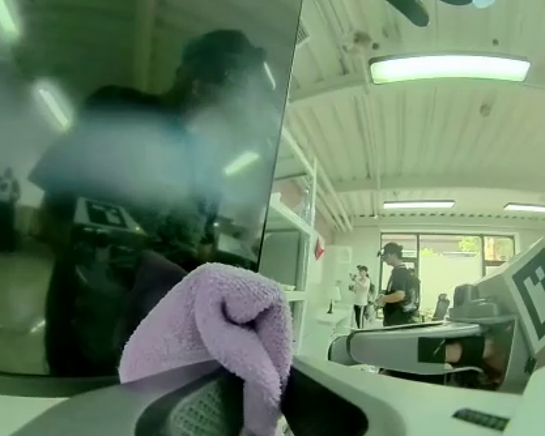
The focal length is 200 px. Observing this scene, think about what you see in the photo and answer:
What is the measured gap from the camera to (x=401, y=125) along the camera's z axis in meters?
2.23

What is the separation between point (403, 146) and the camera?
8.380 ft

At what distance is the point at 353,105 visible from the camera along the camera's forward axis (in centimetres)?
209.5

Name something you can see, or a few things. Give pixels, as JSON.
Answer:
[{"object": "cloth", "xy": [228, 336]}, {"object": "TV screen", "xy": [71, 166]}]

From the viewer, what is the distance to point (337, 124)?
7.925 feet

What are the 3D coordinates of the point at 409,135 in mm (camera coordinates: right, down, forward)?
(1796, -1160, 2322)

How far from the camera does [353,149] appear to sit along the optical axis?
2.82 m

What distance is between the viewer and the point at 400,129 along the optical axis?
228.6cm

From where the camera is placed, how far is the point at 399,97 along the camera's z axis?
1855 mm

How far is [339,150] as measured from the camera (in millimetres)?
2902

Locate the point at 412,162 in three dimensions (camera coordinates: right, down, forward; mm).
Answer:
(2179, -946, 2793)
